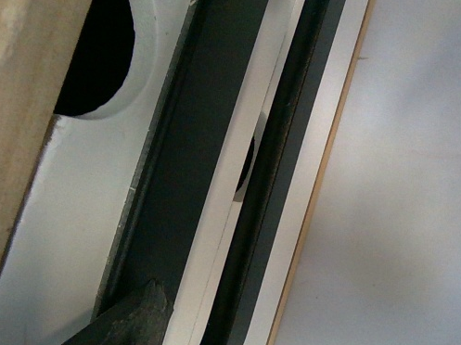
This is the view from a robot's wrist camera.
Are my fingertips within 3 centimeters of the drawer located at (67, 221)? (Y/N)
N
